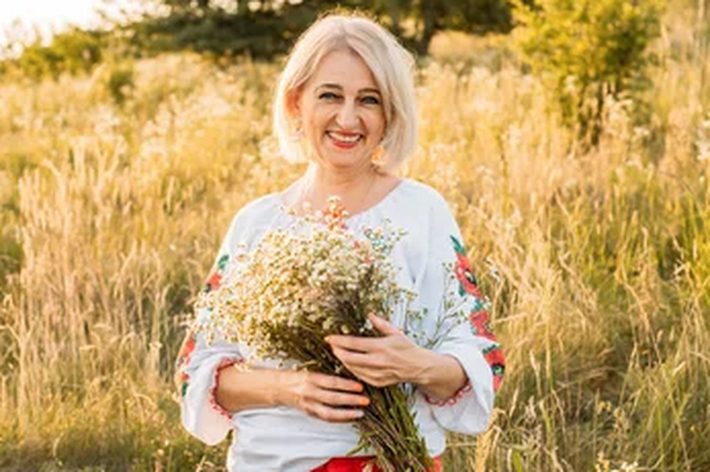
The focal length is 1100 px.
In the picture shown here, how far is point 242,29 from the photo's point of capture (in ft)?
57.5

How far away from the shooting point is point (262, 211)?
8.10 ft

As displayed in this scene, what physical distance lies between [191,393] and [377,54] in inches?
32.8

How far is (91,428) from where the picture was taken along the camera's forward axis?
13.2 ft

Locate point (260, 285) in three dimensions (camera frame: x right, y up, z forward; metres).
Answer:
(-0.18, -0.09, 2.07)

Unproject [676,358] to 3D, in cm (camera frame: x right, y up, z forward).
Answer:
(114, -43, 387)

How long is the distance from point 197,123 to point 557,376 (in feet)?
18.6

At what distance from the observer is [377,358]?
6.63 feet

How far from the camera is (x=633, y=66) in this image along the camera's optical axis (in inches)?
286

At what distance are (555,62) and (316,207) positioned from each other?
17.0 feet

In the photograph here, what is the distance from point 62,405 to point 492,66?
959 cm

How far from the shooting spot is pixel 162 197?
23.2 feet

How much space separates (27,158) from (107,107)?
8.71 feet

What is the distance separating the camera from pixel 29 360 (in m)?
4.51

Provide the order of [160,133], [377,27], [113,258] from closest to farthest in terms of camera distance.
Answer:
1. [377,27]
2. [113,258]
3. [160,133]

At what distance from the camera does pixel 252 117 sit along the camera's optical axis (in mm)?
10332

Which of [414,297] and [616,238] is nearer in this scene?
[414,297]

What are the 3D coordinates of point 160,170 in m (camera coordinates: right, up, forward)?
(-1.27, 0.43, 7.22)

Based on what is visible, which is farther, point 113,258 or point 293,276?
point 113,258

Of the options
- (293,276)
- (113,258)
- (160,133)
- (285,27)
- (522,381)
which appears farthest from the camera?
(285,27)

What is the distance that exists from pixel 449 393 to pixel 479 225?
2.88m

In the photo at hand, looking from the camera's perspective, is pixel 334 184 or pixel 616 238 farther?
pixel 616 238

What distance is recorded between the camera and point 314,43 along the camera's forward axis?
7.94 feet
